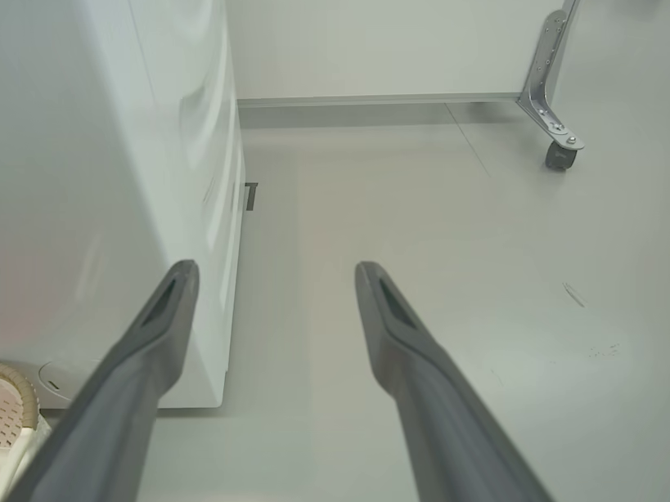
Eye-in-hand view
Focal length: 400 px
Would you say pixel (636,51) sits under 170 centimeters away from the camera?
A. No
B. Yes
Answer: B
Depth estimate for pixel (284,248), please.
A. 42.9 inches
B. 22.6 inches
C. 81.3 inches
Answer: B
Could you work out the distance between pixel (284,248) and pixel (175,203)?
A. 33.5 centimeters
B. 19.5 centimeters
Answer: A
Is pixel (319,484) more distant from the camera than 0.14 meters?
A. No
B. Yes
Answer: B
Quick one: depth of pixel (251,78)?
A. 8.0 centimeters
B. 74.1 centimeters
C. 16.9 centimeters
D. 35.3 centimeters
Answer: B
